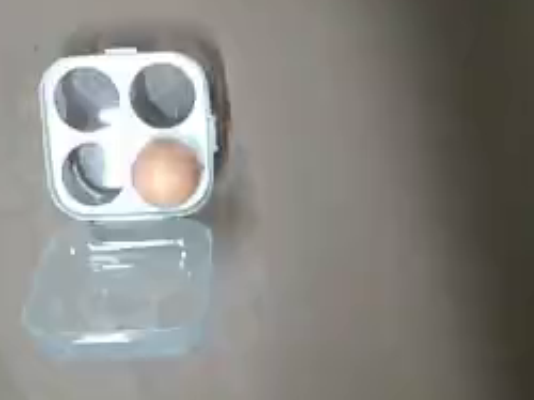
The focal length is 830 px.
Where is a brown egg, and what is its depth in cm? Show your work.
Position in the image: (167, 170)
Endpoints: (133, 173), (201, 173)
Apparent size = 201 - 133 = 68 px
Real size ≈ 4.1 cm
Distance = focal length · real size / apparent size = 830 · 4.1 / 68 = 50.0 cm
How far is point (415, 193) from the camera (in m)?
0.539
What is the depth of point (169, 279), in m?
0.491
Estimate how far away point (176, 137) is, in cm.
51.4
